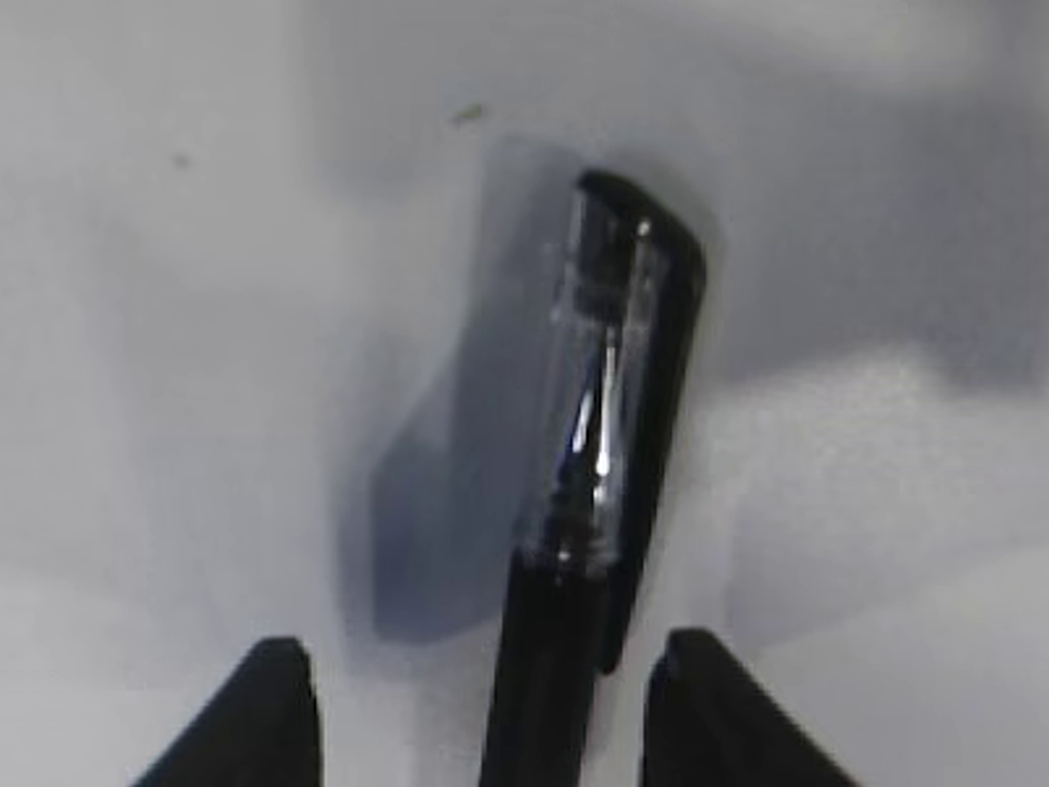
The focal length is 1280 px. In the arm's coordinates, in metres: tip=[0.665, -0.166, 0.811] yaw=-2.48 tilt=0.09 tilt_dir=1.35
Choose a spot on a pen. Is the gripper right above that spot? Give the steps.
Pen: pixel (629, 283)
Spot straight below the gripper: (480, 591)
Gap right in the picture ≈ 0.013 m
Gap up in the picture ≈ 0.036 m
Picture right, in the arm's axes = (cos(yaw), sin(yaw)) = (cos(-2.48), sin(-2.48)) = (-0.789, -0.614)
Picture up, in the arm's axes = (-sin(yaw), cos(yaw)) = (0.614, -0.789)
Move = gap right * picture right + gap up * picture up = 0.013 * (-0.789, -0.614) + 0.036 * (0.614, -0.789) = (0.012, -0.036) m
New position = tip + move = (0.665, -0.166) + (0.012, -0.036) = (0.677, -0.202) m
Distance to move = sqrt(0.012^2 + (-0.036)^2) = 0.038 m
Lined up (within 0.02 m)? 0.038 >= 0.02, so no
